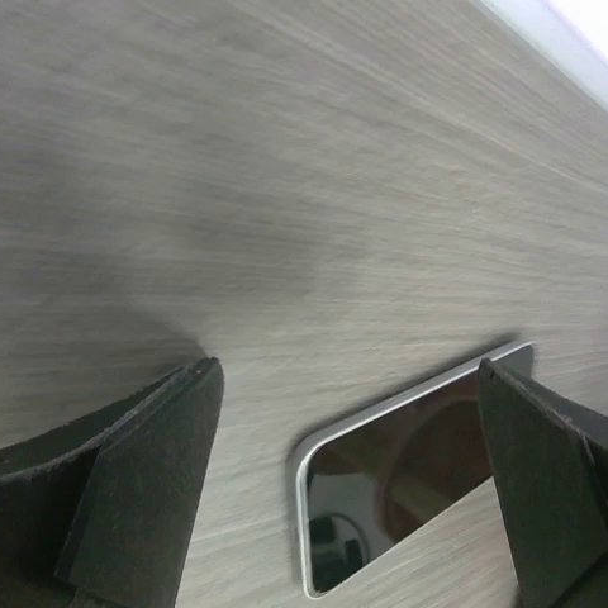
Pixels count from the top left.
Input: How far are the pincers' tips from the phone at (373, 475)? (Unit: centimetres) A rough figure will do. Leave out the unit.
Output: 8
